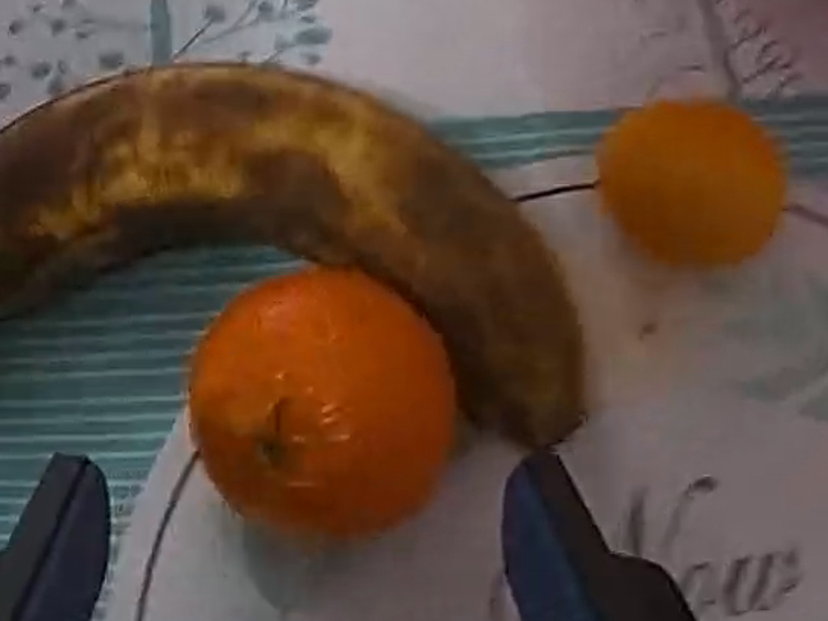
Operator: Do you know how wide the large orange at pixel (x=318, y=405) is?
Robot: ~4.2 cm
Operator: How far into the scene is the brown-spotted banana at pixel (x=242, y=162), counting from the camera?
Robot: ~16.7 cm
